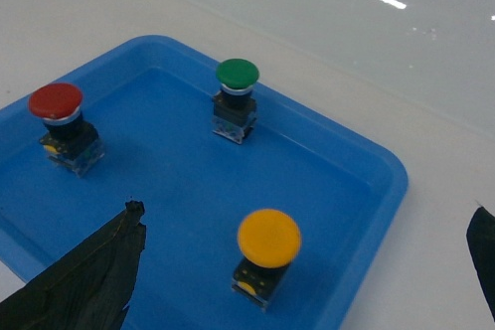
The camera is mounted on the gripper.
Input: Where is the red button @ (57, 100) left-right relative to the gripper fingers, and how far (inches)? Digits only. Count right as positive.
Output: -6.9
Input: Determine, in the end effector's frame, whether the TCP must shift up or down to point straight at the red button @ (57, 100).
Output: down
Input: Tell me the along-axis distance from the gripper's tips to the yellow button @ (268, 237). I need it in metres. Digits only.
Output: 0.099
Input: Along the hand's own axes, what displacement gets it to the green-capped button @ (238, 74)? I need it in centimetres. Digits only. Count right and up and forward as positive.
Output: [-4.1, -5.8, 25.0]
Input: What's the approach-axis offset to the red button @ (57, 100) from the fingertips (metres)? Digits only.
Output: 0.194
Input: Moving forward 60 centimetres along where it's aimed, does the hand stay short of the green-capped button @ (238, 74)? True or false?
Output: false
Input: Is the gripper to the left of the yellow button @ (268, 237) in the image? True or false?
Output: false
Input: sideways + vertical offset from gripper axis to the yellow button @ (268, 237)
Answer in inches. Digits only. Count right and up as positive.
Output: [-0.4, -4.1]
